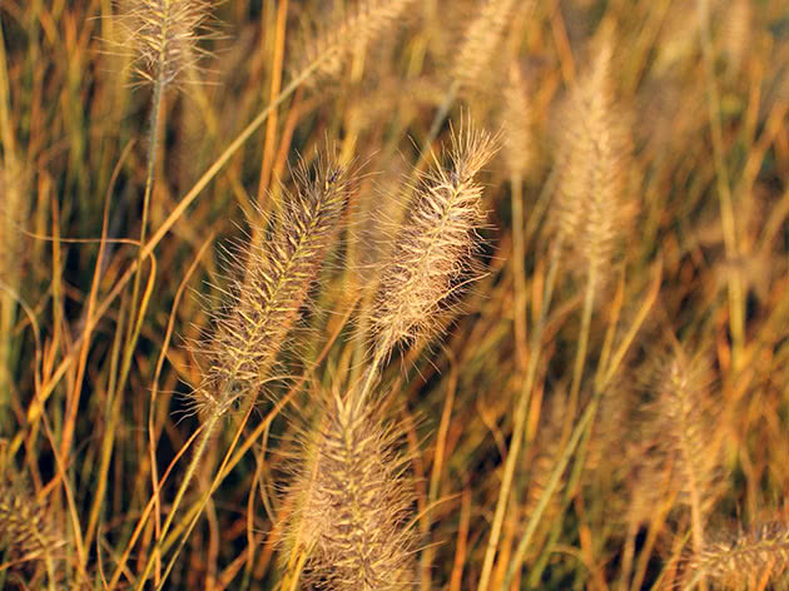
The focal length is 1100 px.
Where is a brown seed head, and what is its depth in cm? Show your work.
Position in the image: (593, 168)
Opposite edges: (587, 266), (605, 43)
Apparent size = sqrt((605 - 587)^2 + (266 - 43)^2) = 224 px
Physical size ≈ 10.5 cm
Distance = focal length * physical size / apparent size = 1100 * 10.5 / 224 = 51.6 cm
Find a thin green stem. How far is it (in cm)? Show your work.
Position in the image: (581, 346)
Opposite edges: (562, 442), (595, 261)
Apparent size = sqrt((595 - 562)^2 + (442 - 261)^2) = 184 px
Physical size ≈ 8.5 cm
Distance = focal length * physical size / apparent size = 1100 * 8.5 / 184 = 50.8 cm
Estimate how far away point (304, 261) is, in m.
0.373
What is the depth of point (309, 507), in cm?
39.0
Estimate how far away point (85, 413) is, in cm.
54.5
